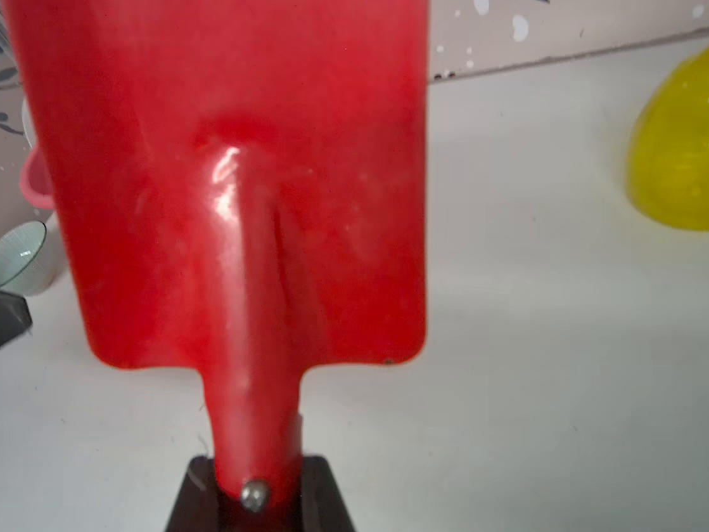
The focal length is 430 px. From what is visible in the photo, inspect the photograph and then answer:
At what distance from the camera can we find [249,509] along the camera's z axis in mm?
74

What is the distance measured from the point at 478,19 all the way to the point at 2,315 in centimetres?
58.2

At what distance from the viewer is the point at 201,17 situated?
6.0 cm

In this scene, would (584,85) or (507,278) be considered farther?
(584,85)

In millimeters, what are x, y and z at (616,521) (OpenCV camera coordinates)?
(142, 133, 288)

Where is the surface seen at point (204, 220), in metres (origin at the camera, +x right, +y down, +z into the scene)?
(-0.026, -0.007, 0.069)

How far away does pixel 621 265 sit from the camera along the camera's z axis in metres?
0.375

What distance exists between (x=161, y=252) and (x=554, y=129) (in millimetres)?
477

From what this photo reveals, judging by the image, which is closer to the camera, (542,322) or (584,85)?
(542,322)

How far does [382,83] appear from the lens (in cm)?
6.8

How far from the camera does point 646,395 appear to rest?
0.322 metres

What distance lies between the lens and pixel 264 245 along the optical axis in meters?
0.071

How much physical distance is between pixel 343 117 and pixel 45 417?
0.501 meters

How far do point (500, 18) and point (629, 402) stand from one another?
1.410 feet

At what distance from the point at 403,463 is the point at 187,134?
0.994ft

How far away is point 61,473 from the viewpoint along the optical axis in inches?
14.51

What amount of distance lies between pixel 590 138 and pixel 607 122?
0.025 m

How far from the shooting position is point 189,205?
69 mm

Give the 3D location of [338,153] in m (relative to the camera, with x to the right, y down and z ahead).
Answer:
(-0.003, -0.018, 0.071)

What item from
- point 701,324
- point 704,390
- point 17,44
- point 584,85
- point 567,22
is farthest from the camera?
point 567,22

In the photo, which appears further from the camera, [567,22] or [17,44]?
[567,22]

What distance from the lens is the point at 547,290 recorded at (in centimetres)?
37.6

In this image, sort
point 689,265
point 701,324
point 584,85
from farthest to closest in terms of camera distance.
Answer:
point 584,85 > point 689,265 > point 701,324
